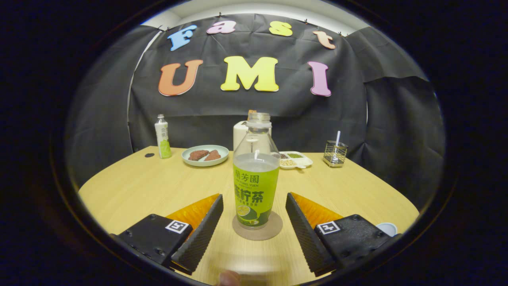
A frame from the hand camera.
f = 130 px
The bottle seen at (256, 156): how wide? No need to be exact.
5 centimeters

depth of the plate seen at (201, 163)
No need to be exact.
41 centimeters

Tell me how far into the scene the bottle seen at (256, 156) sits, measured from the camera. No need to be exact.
15 centimeters

